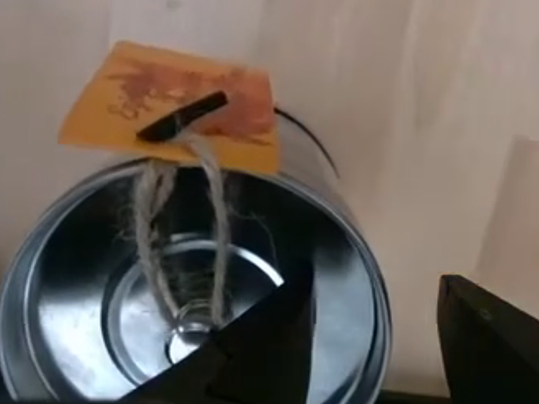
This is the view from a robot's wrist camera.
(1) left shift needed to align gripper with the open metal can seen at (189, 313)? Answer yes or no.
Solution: yes
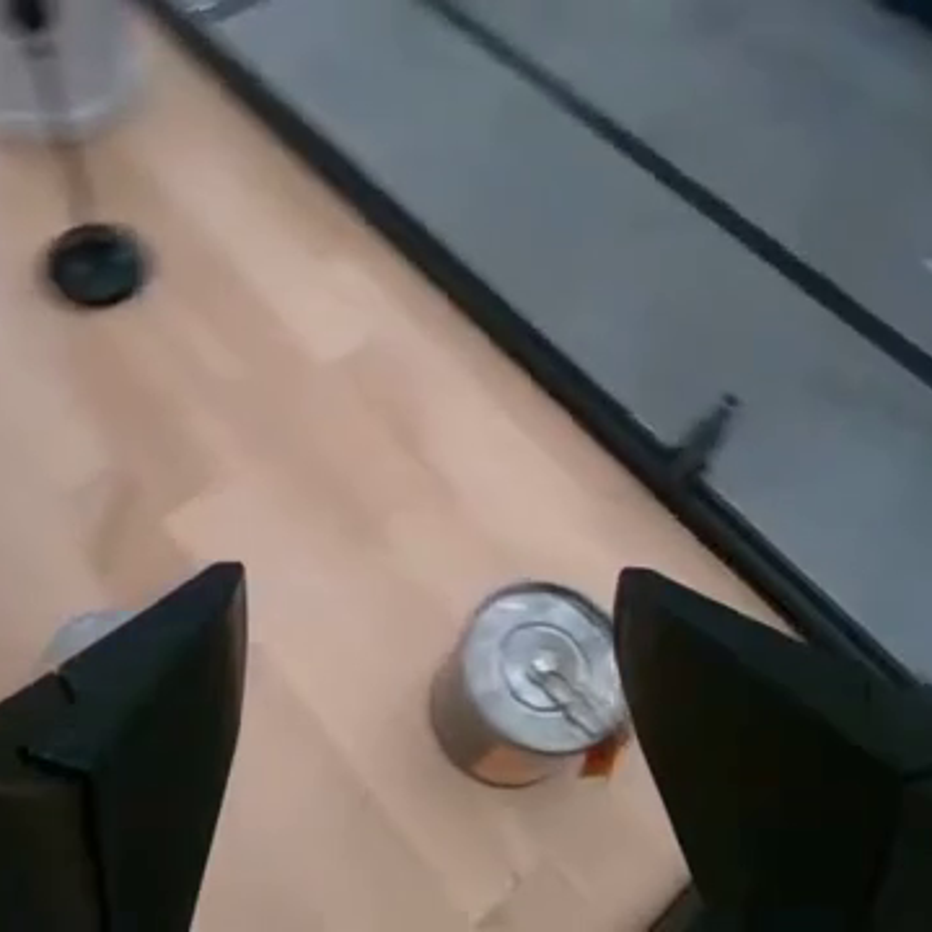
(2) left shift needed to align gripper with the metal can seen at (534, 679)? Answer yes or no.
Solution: no
